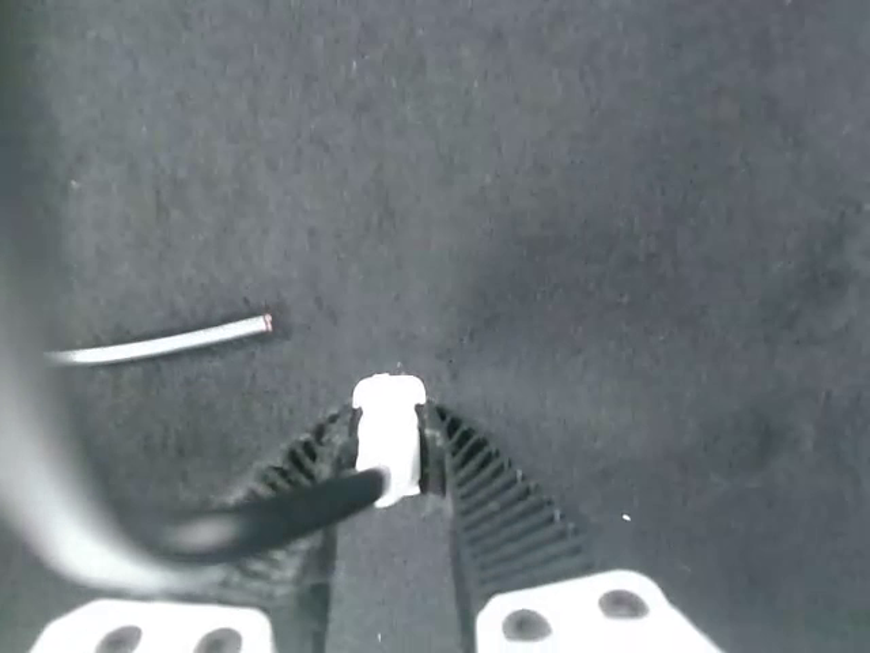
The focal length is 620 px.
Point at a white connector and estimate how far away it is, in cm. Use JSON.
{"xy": [388, 400], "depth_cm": 12.4}
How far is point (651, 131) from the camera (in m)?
0.168
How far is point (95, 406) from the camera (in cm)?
16.9
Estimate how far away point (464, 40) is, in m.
0.163
